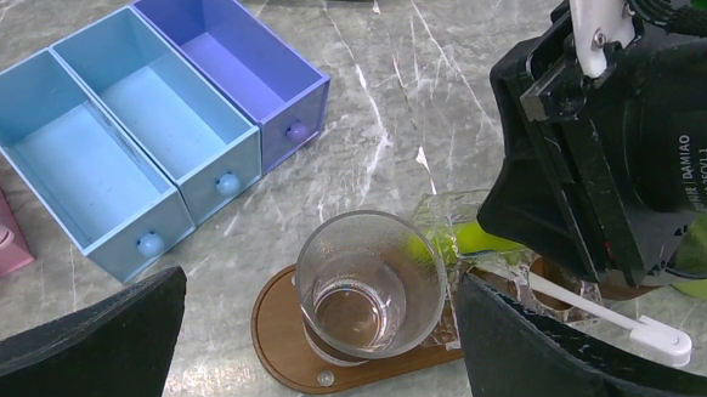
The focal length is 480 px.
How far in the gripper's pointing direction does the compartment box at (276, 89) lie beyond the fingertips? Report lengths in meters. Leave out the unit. 0.311
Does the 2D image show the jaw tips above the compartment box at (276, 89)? no
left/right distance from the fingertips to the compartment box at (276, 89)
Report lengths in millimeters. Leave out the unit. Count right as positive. -58
